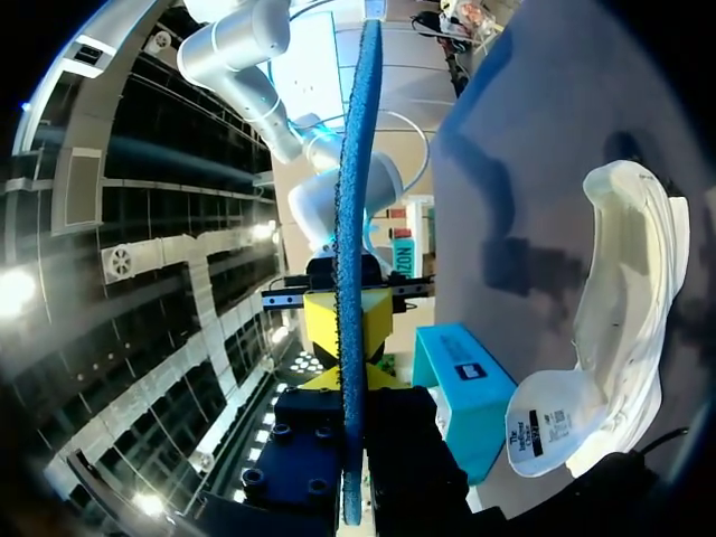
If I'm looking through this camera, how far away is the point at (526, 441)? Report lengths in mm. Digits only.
92
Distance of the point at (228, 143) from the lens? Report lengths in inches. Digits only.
192.4
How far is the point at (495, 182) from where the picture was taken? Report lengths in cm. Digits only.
39.8
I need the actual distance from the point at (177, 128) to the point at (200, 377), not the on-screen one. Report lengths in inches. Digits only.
213.2
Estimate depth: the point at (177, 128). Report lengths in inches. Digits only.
121.9
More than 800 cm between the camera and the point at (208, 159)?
no
